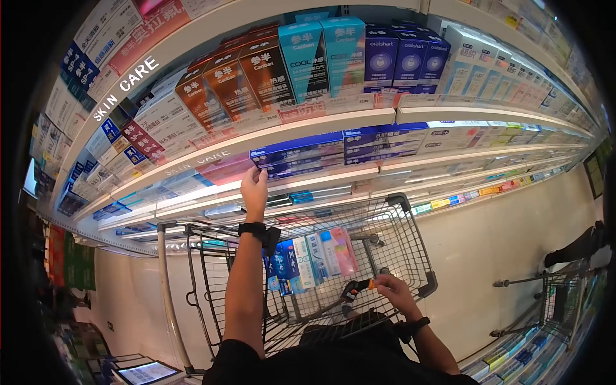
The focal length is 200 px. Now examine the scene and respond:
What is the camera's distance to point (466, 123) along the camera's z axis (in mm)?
413

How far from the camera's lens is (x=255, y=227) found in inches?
16.31

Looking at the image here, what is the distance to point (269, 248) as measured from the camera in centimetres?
43.9

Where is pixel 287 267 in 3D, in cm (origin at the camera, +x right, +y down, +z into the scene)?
(-12.5, 27.9, 77.7)

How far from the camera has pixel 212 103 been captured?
0.906 ft

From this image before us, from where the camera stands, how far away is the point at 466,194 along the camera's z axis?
111.4 centimetres

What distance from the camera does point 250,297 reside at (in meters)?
0.322

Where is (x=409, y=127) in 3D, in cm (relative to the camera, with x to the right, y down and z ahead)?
(22.0, -17.2, 41.2)

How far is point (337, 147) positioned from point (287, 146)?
0.117 m

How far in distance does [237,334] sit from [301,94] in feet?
1.346

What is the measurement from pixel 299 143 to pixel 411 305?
1.560ft

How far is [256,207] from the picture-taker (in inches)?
16.52

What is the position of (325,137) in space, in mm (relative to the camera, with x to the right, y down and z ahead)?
(18, -139, 428)

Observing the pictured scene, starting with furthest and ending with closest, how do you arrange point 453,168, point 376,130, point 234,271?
point 453,168
point 376,130
point 234,271

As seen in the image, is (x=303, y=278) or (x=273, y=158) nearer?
(x=273, y=158)

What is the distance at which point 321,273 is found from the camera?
2.453 feet

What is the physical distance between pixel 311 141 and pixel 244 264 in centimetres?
29.8

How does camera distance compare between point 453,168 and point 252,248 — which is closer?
point 252,248

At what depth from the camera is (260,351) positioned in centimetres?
22.9

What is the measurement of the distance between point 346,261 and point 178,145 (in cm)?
68.0

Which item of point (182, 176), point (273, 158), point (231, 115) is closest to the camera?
point (231, 115)

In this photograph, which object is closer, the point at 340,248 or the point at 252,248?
the point at 252,248

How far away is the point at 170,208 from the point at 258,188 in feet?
1.476
